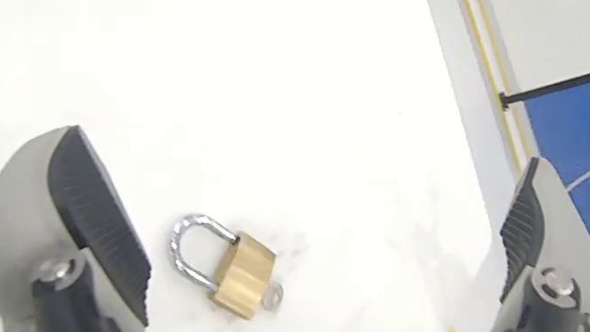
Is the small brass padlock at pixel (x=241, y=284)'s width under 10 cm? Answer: yes
